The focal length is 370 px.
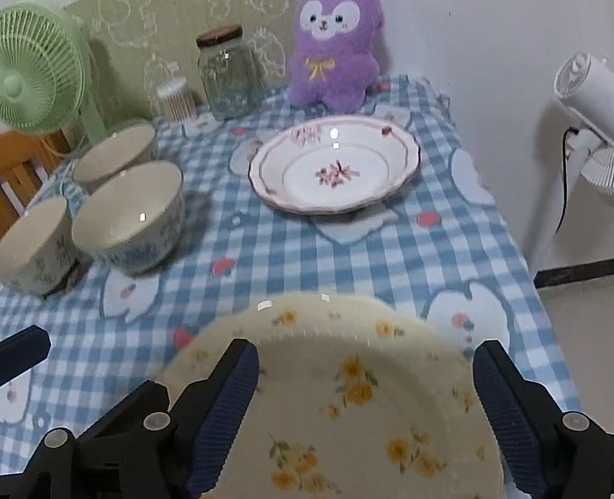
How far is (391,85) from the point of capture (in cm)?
55.4

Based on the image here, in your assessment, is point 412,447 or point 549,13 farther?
point 549,13

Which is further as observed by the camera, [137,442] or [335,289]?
[335,289]

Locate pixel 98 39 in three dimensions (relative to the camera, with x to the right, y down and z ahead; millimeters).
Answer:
(-399, -375, 530)

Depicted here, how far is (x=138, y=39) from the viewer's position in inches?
21.24

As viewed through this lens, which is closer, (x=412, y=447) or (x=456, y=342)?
(x=412, y=447)

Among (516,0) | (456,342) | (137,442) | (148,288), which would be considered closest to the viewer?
(137,442)

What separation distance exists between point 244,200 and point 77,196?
0.315 metres

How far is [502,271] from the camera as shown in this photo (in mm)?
277

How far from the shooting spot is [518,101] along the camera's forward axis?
0.602 m

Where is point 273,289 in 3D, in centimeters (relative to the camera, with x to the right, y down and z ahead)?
(-2.8, 3.3, 31.0)

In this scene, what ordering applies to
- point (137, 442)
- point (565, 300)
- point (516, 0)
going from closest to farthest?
point (137, 442)
point (516, 0)
point (565, 300)

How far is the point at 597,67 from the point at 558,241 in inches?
25.91

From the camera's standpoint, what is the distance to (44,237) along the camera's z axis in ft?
1.225

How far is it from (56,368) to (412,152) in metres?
0.419

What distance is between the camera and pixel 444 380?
0.188m

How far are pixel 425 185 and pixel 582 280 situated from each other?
1.045 metres

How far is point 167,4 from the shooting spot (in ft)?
1.639

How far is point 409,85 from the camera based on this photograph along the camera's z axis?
0.547 m

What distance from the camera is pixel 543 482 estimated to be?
54mm

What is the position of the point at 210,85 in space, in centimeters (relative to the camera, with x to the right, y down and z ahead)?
(-15.3, -24.4, 51.5)

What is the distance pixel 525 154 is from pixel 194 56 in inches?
27.24

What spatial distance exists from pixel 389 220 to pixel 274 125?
0.250 meters
